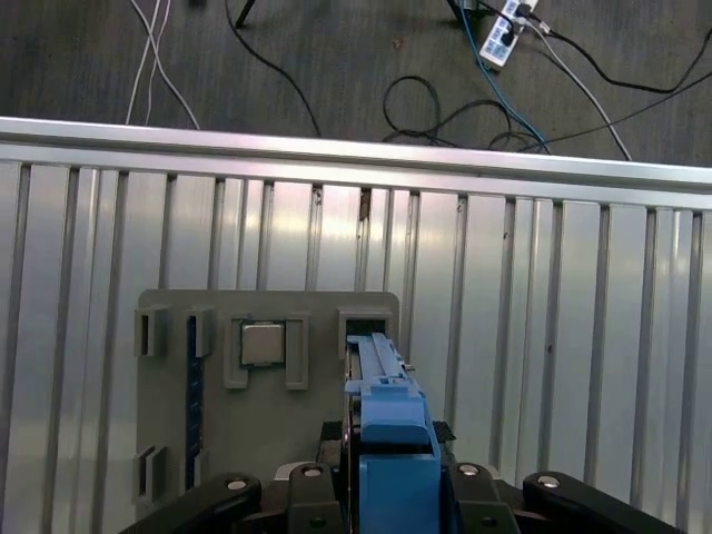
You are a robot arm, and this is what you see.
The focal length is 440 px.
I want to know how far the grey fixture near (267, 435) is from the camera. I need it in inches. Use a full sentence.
The camera is separated from the grey fixture near (267, 435) by 13.7 in.
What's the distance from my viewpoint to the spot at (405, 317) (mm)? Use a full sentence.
The estimated depth of the spot at (405, 317) from the camera is 362 mm.
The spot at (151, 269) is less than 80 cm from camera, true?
yes
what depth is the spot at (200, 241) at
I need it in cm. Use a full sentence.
The distance from the camera to the spot at (200, 241) is 36.0 cm.
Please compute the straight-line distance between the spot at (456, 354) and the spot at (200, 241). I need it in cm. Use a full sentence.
In the real scene, the spot at (456, 354) and the spot at (200, 241) are separated by 22.9 cm, point to point.
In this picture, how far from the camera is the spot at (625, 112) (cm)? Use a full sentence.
In this image, the depth of the spot at (625, 112) is roughly 124.1 cm.
